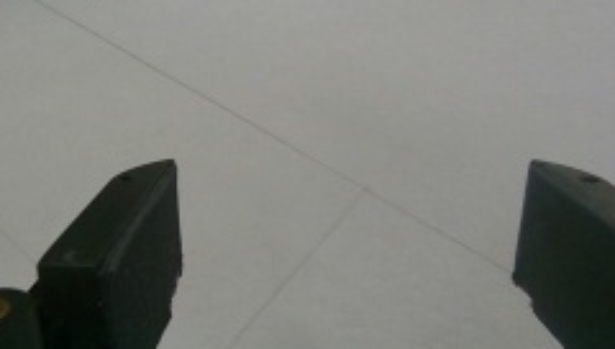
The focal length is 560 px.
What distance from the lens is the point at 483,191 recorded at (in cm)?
19.7

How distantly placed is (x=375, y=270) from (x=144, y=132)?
109 millimetres

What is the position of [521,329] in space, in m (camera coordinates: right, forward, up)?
(0.063, 0.166, -0.046)

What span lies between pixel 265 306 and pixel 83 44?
0.161m

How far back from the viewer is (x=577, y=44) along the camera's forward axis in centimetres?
23.7

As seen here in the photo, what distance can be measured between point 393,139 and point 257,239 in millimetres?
65

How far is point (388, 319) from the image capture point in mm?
171

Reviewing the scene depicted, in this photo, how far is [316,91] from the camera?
23.2 cm

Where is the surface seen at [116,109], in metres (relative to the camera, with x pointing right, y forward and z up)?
(-0.081, 0.234, 0.028)

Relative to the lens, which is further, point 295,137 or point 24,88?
point 24,88

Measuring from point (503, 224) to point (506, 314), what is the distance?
0.105ft

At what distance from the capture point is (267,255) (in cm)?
18.8

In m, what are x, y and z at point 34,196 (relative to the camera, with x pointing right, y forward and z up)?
(-0.104, 0.209, -0.008)

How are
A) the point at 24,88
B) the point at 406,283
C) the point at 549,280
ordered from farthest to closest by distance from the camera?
the point at 24,88, the point at 406,283, the point at 549,280

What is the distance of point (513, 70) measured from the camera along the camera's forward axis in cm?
23.1

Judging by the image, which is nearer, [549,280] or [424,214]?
[549,280]

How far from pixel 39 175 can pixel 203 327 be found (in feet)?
0.314

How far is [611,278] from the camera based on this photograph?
0.249 ft

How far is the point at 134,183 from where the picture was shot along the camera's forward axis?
91 mm

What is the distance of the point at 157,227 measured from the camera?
8.7 centimetres

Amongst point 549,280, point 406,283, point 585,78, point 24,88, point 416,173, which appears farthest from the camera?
point 24,88

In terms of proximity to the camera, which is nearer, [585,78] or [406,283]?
[406,283]

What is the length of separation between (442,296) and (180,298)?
0.273 ft
